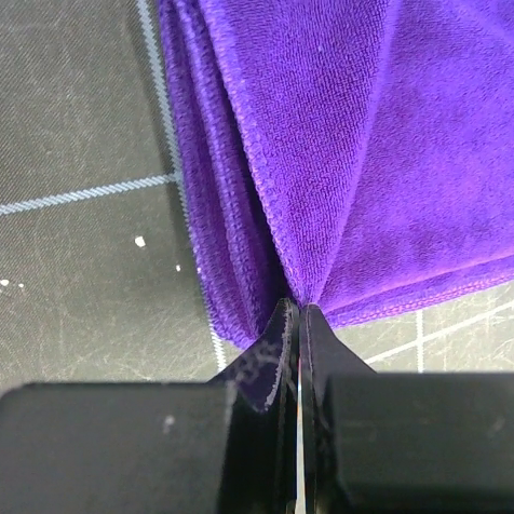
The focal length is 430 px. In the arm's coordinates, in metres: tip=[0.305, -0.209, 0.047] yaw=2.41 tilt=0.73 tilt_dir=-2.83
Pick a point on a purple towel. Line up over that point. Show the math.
Purple towel: pixel (392, 157)
Where the gripper would land: (283, 299)
Error right in the picture ≈ 0.051 m
Error up in the picture ≈ 0.052 m
Picture right, in the arm's axes = (cos(yaw), sin(yaw)) = (cos(2.41), sin(2.41)) = (-0.744, 0.668)
Picture up, in the arm's axes = (-sin(yaw), cos(yaw)) = (-0.668, -0.744)
Move = error right × picture right + error up × picture up = 0.051 × (-0.744, 0.668) + 0.052 × (-0.668, -0.744) = (-0.073, -0.005) m
Goal = tip + move = (0.305, -0.209) + (-0.073, -0.005) = (0.232, -0.214) m
Length of the move = √((-0.073)² + (-0.005)²) = 0.073 m
Lined up before moving (within 0.02 m)? 0.073 ≥ 0.02, so no
